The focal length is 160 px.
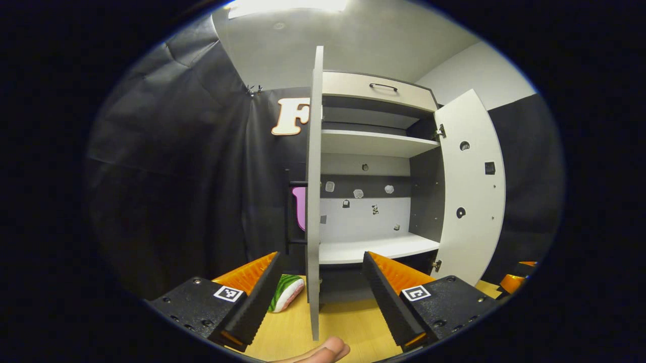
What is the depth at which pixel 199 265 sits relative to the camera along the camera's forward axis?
16.54 inches

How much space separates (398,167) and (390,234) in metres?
0.399

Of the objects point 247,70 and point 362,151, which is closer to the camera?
point 362,151

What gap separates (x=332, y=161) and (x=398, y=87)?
1.617ft

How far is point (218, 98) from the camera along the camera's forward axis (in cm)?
50.4

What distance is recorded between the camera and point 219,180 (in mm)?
643

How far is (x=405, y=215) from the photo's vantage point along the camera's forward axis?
762 mm

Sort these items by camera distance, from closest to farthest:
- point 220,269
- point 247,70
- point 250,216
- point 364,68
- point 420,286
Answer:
point 420,286 < point 220,269 < point 250,216 < point 247,70 < point 364,68

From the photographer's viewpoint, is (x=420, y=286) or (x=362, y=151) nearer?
(x=420, y=286)

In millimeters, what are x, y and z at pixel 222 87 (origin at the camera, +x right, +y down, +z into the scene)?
(-461, -501, 505)

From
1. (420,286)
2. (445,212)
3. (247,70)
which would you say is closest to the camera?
(420,286)

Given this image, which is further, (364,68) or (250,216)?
(364,68)

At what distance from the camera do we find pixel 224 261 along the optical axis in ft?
2.020

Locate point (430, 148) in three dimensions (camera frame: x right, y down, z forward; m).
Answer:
(0.459, -0.170, 0.564)

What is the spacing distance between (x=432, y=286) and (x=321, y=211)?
70.8 centimetres

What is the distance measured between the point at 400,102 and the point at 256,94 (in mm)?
940

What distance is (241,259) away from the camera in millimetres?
784

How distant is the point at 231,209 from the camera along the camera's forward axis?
0.747m

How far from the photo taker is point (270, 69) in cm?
97.5

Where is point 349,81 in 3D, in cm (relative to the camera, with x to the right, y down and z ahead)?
(9.6, -42.0, 46.6)

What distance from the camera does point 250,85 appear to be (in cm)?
82.5

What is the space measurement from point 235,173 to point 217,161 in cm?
18.8

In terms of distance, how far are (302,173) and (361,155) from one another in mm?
333
